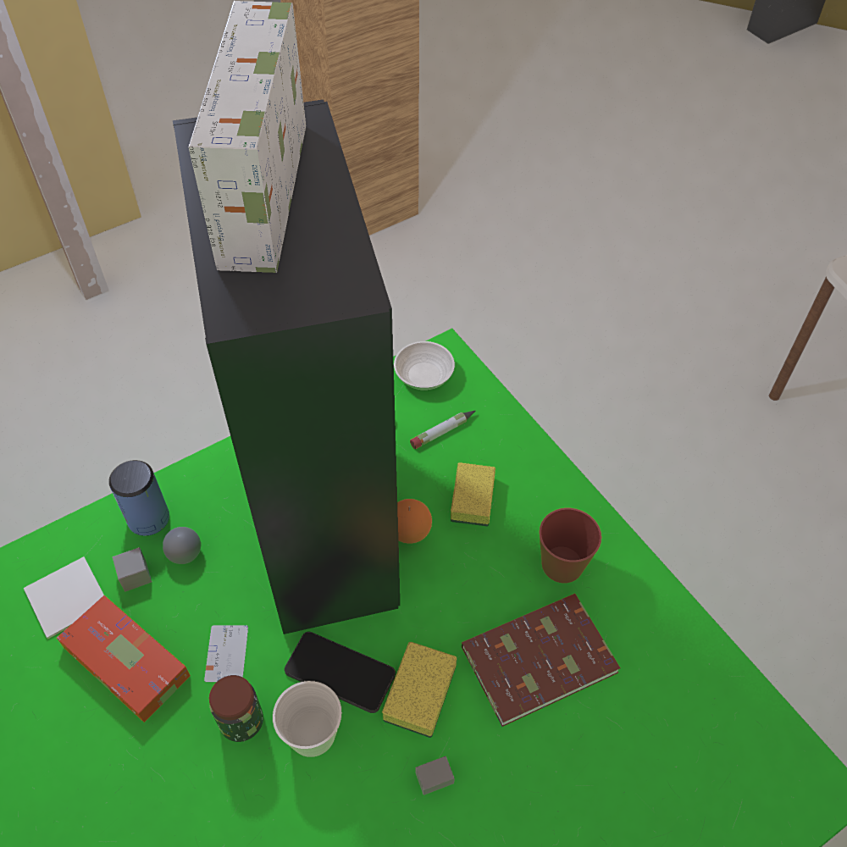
Input: Can you estimate how far the bowl located at (x=423, y=365) is from the sponge located at (x=419, y=689)? A rough figure will do.
Output: about 61 cm
Input: I want to know how far the cup located at (x=307, y=717) is from the camera. A rough figure will do.
Output: about 132 cm
Input: Out of the bowl located at (x=423, y=365) and pixel (x=811, y=834), which is closer in?
Output: pixel (x=811, y=834)
Input: I'd like the distance from the camera to the jar located at (x=235, y=708). A rough figure will do.
Output: about 123 cm
Input: Quick one: pixel (x=691, y=30) nearer the lens than the sponge located at (x=419, y=689)? Write 1 for yes and 0 for no.
Output: 0
Input: Does pixel (x=528, y=705) appear deeper in the image than pixel (x=105, y=241)? Write 1 for yes and 0 for no.
Output: 0
Input: What's the distance to pixel (x=267, y=226) from the camera position? A rough figure will do.
Output: about 89 cm
